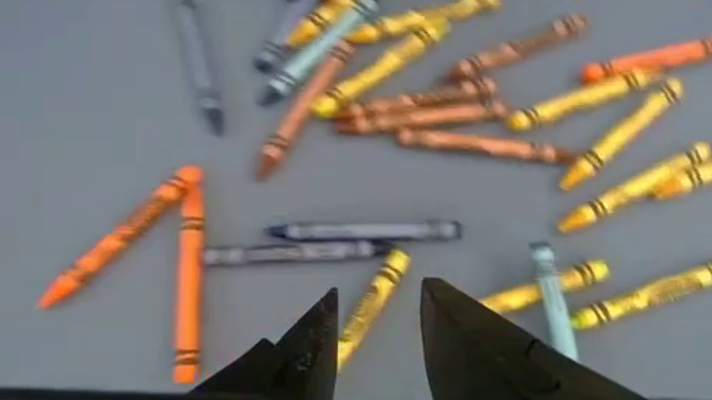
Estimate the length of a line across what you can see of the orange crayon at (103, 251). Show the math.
True size ≈ 9.4 cm
Opposite edges: (41, 308), (198, 167)
Size in the image = √((198 − 41)² + (308 − 167)²) = 211 px
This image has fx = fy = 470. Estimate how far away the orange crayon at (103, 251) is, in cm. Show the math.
Distance from the camera = focal length × true size ÷ size in the image = 470 × 9.4 ÷ 211 = 20.9 cm
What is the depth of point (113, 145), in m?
0.235
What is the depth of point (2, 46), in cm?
25.1
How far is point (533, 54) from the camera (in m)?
0.257
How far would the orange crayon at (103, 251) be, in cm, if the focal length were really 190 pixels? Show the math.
Distance from the camera = focal length × true size ÷ size in the image = 190 × 9.4 ÷ 211 = 8.5 cm
